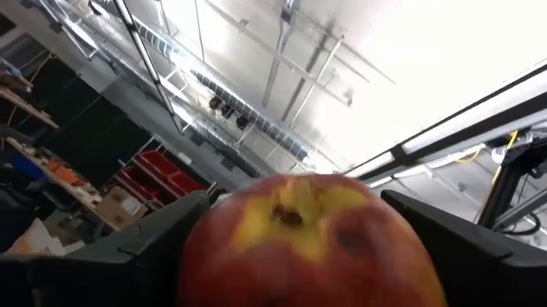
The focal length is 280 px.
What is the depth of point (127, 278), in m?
0.056
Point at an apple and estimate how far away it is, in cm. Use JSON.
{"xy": [304, 244], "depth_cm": 6.5}
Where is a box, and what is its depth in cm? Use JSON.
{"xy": [118, 208], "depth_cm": 244.4}
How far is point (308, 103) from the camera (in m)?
3.570
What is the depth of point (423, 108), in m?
2.601
